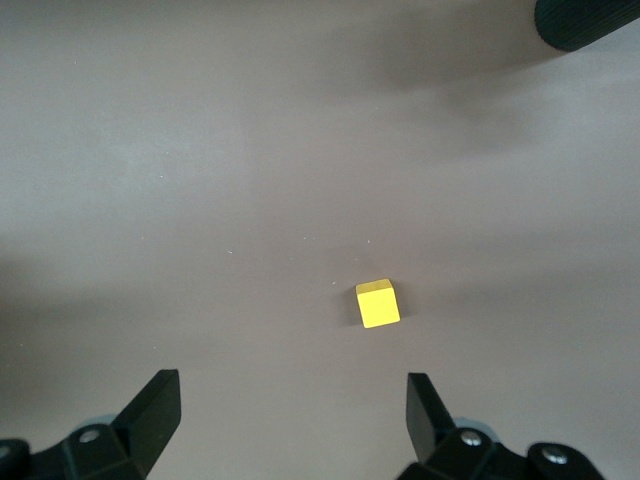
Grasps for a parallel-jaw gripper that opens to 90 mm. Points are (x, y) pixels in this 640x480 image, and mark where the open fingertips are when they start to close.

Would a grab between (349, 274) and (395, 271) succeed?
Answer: No

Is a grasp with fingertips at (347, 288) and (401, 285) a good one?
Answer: Yes

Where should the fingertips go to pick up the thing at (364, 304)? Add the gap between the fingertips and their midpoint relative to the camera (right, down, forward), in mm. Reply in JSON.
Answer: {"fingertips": [[352, 305], [400, 295]], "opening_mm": 69, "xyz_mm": [76, 83, 547]}

